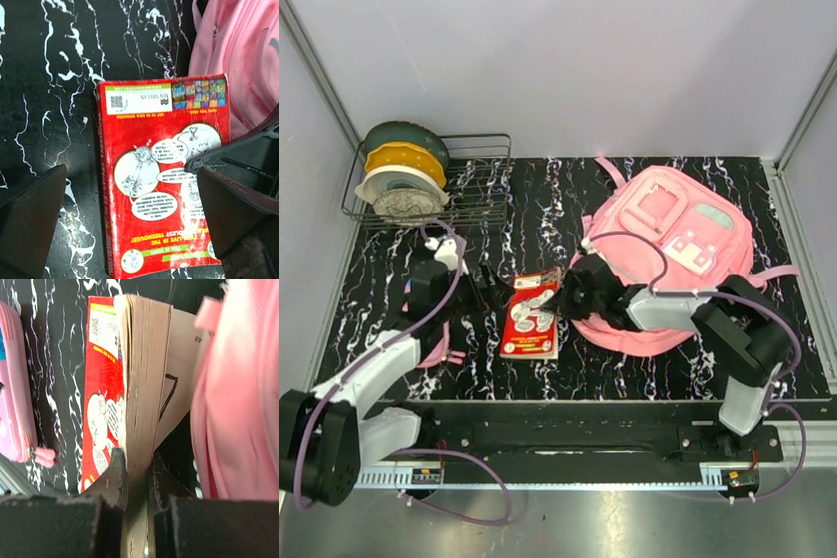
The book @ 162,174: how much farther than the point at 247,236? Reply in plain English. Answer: With the point at 247,236 set to zero depth, the book @ 162,174 sits at 14.7 cm.
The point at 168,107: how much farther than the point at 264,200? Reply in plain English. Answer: With the point at 264,200 set to zero depth, the point at 168,107 sits at 14.3 cm.
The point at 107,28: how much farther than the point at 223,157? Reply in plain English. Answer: With the point at 223,157 set to zero depth, the point at 107,28 sits at 3.4 cm.
